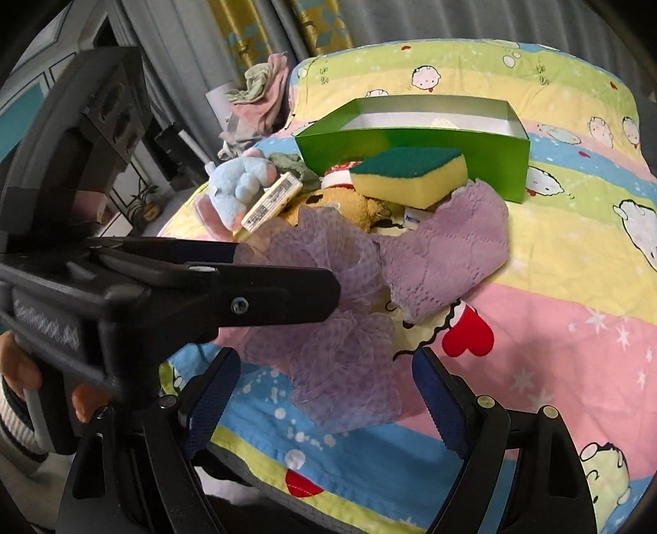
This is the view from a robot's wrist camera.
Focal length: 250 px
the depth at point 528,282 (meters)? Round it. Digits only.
0.15
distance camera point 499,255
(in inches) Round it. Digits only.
6
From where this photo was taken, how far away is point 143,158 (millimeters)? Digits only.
1748
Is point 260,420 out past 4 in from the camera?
yes
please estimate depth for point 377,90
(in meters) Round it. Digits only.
0.48
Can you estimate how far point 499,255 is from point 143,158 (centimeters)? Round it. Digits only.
273
